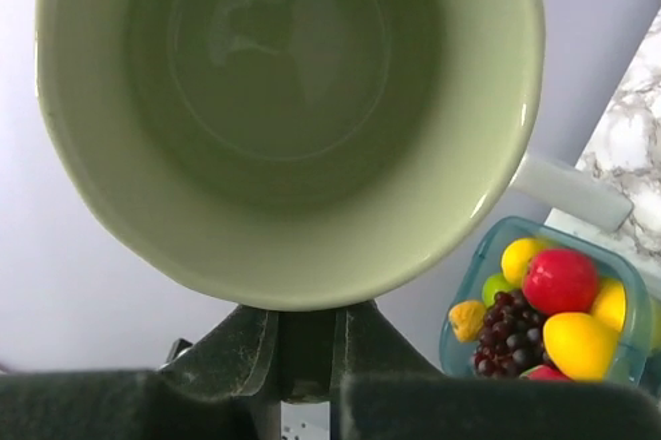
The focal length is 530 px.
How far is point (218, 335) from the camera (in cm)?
9.4
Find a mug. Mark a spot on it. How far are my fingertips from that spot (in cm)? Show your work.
Where the fingertips would meet: at (316, 275), depth: about 14.9 cm
Mug: at (291, 70), depth: about 16.0 cm
Ahead = object depth - fingertip depth = 16.0 - 14.9 = 1.1 cm
Right of the fingertips: about -0.8 cm
Down from the fingertips: about -6.1 cm
Straight-line distance = sqrt(ahead^2 + right^2 + down^2) = sqrt(1.1^2 + (-0.8)^2 + (-6.1)^2) = 6.2 cm
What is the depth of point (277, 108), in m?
0.162
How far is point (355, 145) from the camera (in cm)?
15.9
